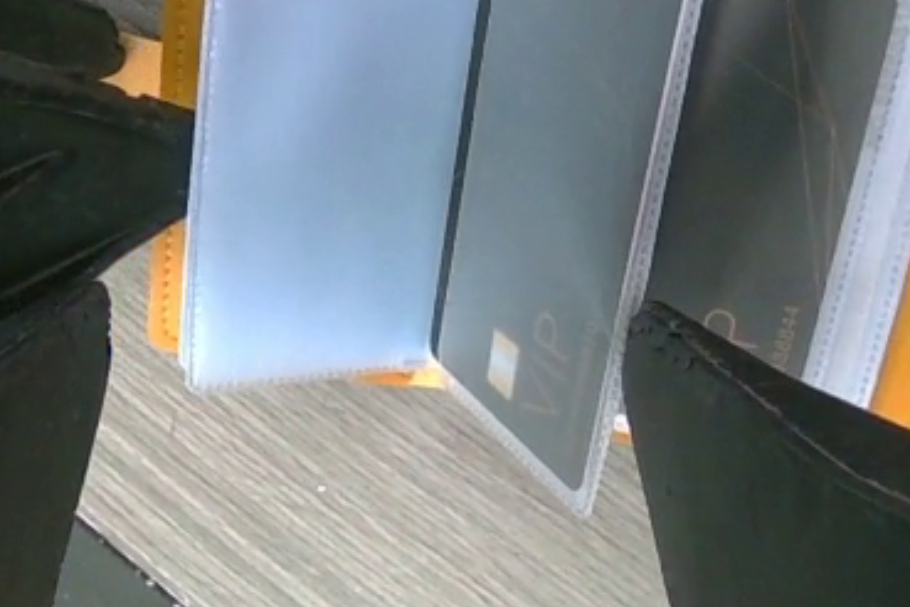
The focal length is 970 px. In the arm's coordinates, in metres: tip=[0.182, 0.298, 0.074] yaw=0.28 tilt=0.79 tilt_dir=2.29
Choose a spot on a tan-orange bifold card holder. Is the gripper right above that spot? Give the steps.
Tan-orange bifold card holder: at (837, 124)
Where the gripper would land: (455, 254)
Gap right in the picture ~ 0.066 m
Gap up in the picture ~ 0.028 m
Picture right, in the arm's axes = (cos(yaw), sin(yaw)) = (cos(0.28), sin(0.28)) = (0.961, 0.276)
Picture up, in the arm's axes = (-sin(yaw), cos(yaw)) = (-0.276, 0.961)
Move = gap right * picture right + gap up * picture up = 0.066 * (0.961, 0.276) + 0.028 * (-0.276, 0.961) = (0.056, 0.045) m
Target = tip + move = (0.182, 0.298) + (0.056, 0.045) = (0.238, 0.343) m
Distance to move = sqrt(0.056**2 + 0.045**2) = 0.072 m
Lined up (within 0.02 m)? 0.072 >= 0.02, so no
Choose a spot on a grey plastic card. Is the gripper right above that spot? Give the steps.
Grey plastic card: at (575, 90)
Where the gripper would land: (455, 254)
Gap right in the picture ~ 0.026 m
Gap up in the picture ~ 0.034 m
Picture right, in the arm's axes = (cos(yaw), sin(yaw)) = (cos(0.28), sin(0.28)) = (0.961, 0.276)
Picture up, in the arm's axes = (-sin(yaw), cos(yaw)) = (-0.276, 0.961)
Move = gap right * picture right + gap up * picture up = 0.026 * (0.961, 0.276) + 0.034 * (-0.276, 0.961) = (0.016, 0.040) m
Target = tip + move = (0.182, 0.298) + (0.016, 0.040) = (0.198, 0.338) m
Distance to move = sqrt(0.016**2 + 0.040**2) = 0.043 m
Lined up (within 0.02 m)? 0.043 >= 0.02, so no
